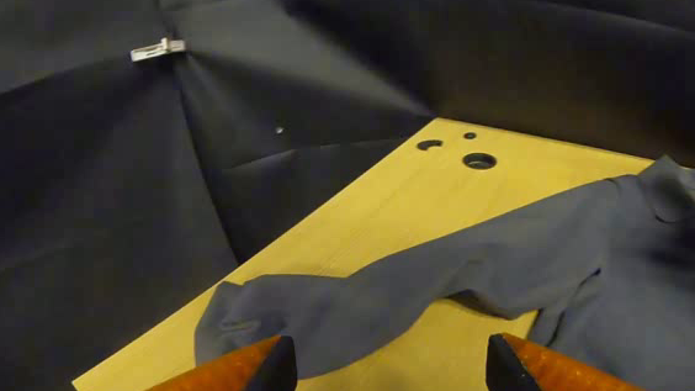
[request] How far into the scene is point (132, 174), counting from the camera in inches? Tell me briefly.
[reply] Looks like 25.0 inches.
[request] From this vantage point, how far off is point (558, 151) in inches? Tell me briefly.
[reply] Looks like 21.9 inches.
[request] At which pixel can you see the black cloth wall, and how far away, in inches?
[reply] (94, 122), 22.2 inches
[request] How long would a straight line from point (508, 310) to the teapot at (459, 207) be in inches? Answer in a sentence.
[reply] I don't see any teapot in this image.
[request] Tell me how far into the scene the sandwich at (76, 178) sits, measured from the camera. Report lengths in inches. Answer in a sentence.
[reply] There isn't a sandwich in this view.
